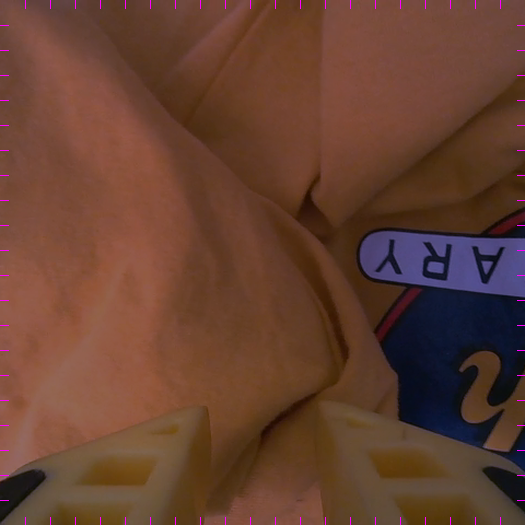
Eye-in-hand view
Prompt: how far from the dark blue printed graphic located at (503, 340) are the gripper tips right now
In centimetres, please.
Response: 7.8 centimetres

